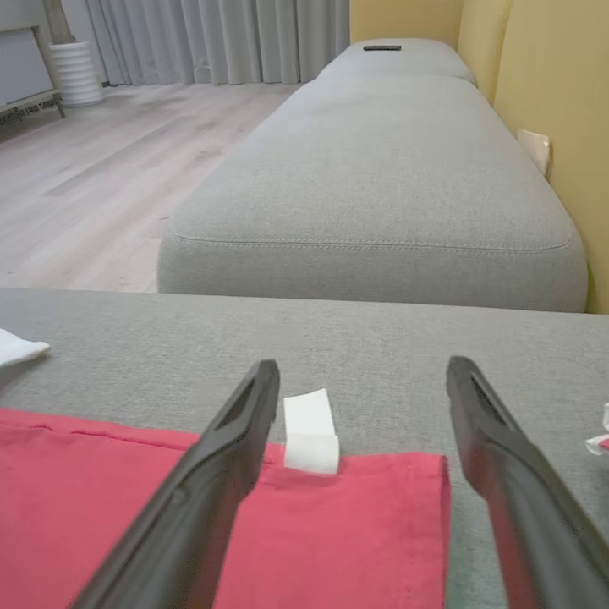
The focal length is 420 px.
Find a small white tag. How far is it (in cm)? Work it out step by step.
Position in the image: (312, 449)
Edge pixels: (286, 432), (334, 431)
Apparent size = √((334 - 286)² + (432 - 431)²) = 48 px
Real size ≈ 2.5 cm
Depth = focal length × real size / apparent size = 420 × 2.5 / 48 = 21.9 cm
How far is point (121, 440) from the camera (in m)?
0.22
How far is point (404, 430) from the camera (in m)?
0.23
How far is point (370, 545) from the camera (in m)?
0.17
